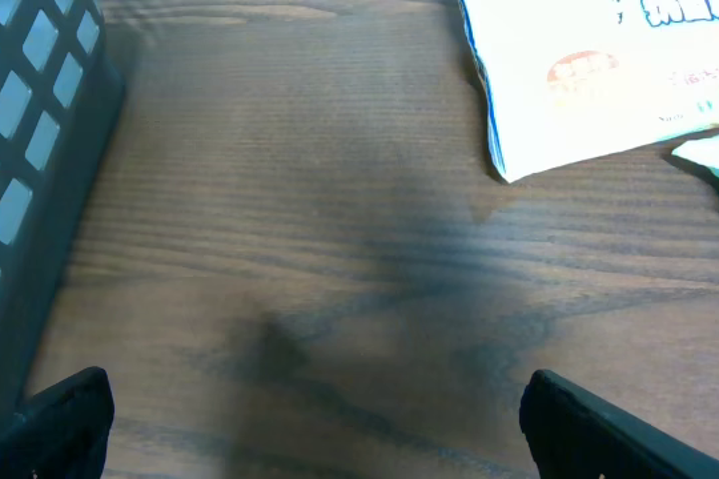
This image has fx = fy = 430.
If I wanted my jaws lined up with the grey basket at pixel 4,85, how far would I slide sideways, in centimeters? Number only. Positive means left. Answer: 11.6
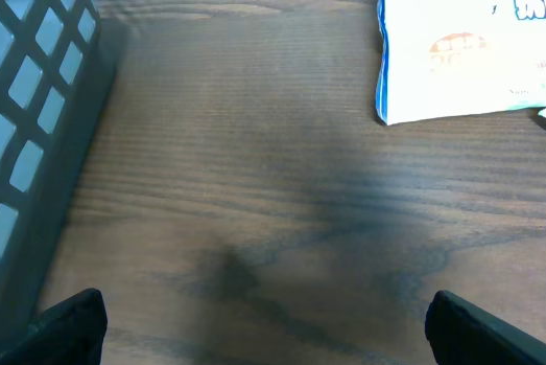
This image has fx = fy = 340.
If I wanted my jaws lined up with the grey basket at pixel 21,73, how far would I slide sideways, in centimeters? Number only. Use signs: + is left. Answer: 11.6
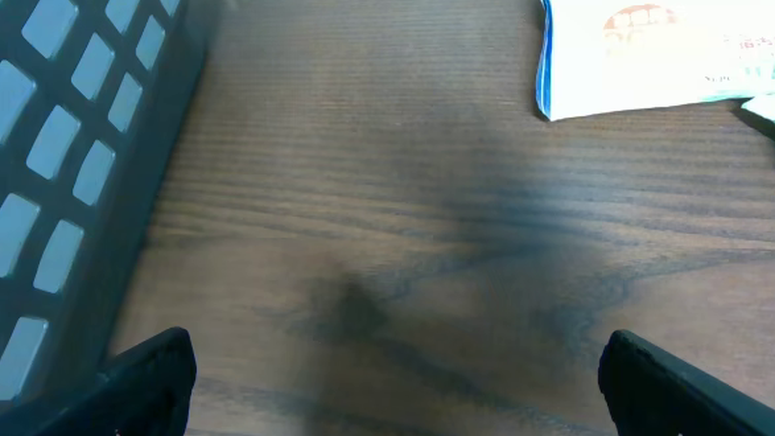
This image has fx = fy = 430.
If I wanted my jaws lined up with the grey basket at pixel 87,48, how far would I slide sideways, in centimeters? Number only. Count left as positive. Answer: 11.7
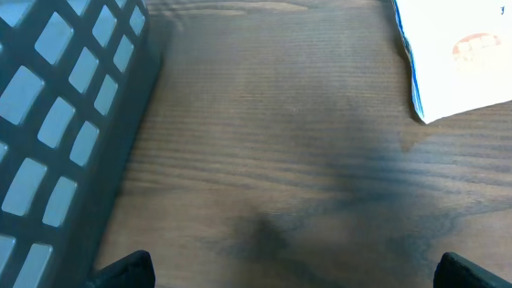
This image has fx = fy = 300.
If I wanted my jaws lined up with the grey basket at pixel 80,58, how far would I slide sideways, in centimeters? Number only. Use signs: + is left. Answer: 11.6
